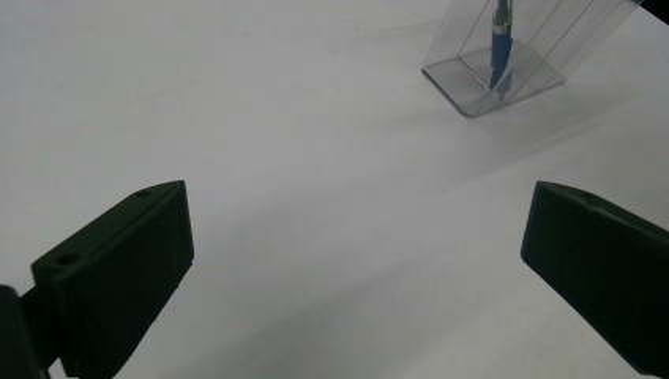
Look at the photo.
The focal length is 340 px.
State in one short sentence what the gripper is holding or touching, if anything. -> The gripper isn't holding or touching anything.
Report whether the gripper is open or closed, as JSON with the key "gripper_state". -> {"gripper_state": "open"}
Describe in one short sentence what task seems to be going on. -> The task isn't certain, but it may involve the pen or the clear holder on the white surface.
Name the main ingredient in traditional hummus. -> Chickpeas
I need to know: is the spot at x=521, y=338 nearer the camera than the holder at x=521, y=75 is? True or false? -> true
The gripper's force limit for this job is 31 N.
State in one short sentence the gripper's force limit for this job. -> The gripper's force limit is 31 N.
